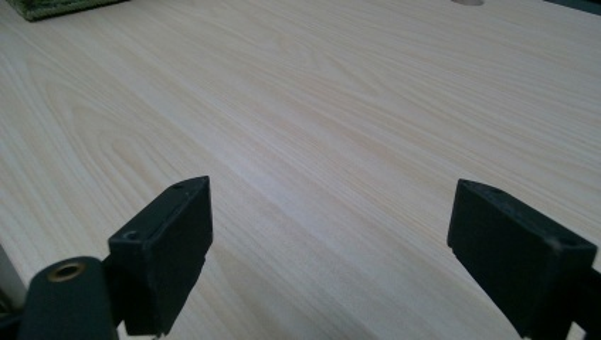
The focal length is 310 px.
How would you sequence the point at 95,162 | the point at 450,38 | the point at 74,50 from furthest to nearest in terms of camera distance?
the point at 450,38 → the point at 74,50 → the point at 95,162

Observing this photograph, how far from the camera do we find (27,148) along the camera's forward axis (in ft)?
0.624

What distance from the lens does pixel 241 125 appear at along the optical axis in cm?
21.3

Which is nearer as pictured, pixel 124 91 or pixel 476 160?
pixel 476 160

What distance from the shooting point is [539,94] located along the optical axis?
0.853 ft

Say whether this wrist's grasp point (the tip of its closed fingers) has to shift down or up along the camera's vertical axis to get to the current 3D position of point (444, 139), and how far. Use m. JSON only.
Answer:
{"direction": "up", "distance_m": 0.028}

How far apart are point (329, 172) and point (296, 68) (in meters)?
0.118

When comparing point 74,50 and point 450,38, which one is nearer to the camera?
point 74,50

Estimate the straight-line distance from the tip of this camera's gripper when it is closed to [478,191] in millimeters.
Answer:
49

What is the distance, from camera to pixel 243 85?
244 mm

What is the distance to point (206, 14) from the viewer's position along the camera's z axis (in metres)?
0.327

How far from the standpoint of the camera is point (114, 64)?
25.6 cm

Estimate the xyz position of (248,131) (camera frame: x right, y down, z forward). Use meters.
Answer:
(-0.035, -0.026, 0.209)

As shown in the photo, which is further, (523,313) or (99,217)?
(99,217)

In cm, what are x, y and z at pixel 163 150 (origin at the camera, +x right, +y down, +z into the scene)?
(-8.6, -1.2, 19.4)

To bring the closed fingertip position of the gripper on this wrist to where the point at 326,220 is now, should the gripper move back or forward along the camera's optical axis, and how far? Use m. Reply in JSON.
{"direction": "forward", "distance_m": 0.054}

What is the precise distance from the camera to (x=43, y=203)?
0.539ft

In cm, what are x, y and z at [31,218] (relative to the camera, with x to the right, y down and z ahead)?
(-13.8, 2.5, 15.8)

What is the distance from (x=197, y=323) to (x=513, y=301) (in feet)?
0.377

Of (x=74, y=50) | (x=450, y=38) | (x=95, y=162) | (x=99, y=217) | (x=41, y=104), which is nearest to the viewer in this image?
(x=99, y=217)

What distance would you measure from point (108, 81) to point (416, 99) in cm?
24.2

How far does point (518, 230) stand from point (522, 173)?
0.156 metres

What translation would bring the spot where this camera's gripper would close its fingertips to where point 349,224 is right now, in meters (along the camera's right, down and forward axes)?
(0.018, 0.023, 0.053)

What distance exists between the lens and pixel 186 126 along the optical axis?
0.686ft

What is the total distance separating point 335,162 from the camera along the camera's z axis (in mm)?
194

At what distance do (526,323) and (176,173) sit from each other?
0.562 feet

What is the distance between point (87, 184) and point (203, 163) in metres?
0.065
